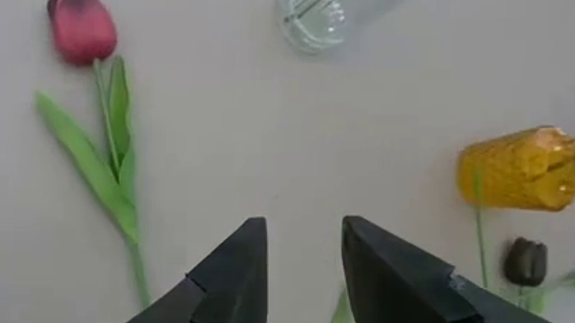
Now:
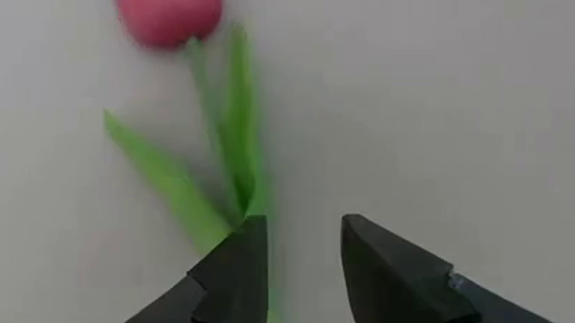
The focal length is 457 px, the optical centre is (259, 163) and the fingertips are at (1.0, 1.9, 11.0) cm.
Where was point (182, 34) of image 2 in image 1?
[92, 56]
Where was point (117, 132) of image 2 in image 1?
[44, 106]
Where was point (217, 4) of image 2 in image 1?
[114, 44]
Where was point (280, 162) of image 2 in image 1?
[142, 141]
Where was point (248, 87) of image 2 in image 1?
[128, 92]
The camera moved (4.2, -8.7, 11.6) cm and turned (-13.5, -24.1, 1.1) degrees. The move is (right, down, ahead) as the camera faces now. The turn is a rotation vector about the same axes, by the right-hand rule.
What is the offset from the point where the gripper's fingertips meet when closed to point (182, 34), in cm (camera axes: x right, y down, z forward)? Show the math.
Same point in image 1: (92, 56)
Lens distortion: small
Corrected for the turn = (92, 56) rotated by (13.5, 24.1, -1.1) degrees = (284, -55)
Parallax in x = 284 - 182 = 102 px
Pixels from centre = 284 - 259 = 25 px
Depth = (focal length * move right - pixels from centre * move ahead) / parallax = (457 * 4.2 - 25 * 11.6) / 102 = (1919.4 - 290) / 102 = 1629.4 / 102 = 16.0 cm
Right of the camera = (x - centre x) * depth / focal length = (182 - 259) * 16.0 / 457 = -2.7 cm
Down from the camera = (y - centre y) * depth / focal length = (34 - 163) * 16.0 / 457 = -4.5 cm
Offset = (right, down, depth) - fingertips = (-2.7, -4.5, 16.0) - (1.0, 1.9, 11.0) = (-3.7, -6.4, 5.0) cm
Would closing now pinch that exact spot? no
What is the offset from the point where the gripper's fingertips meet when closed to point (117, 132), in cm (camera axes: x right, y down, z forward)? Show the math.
Same point in image 1: (44, 106)
Lens distortion: small
Corrected for the turn = (44, 106) rotated by (13.5, 24.1, -1.1) degrees = (243, 4)
Parallax in y = 4 - 132 = -128 px
Pixels from centre = 4 - 163 = -159 px
Depth = (focal length * move down - pixels from centre * move ahead) / parallax = (457 * (-8.7) - (-159) * 11.6) / (-128) = (-3975.9 - (-1844.4)) / (-128) = -2131.5 / (-128) = 16.7 cm
Right of the camera = (x - centre x) * depth / focal length = (117 - 259) * 16.7 / 457 = -5.2 cm
Down from the camera = (y - centre y) * depth / focal length = (132 - 163) * 16.7 / 457 = -1.1 cm
Offset = (right, down, depth) - fingertips = (-5.2, -1.1, 16.7) - (1.0, 1.9, 11.0) = (-6.2, -3.0, 5.7) cm
Would closing now pinch that exact spot? no
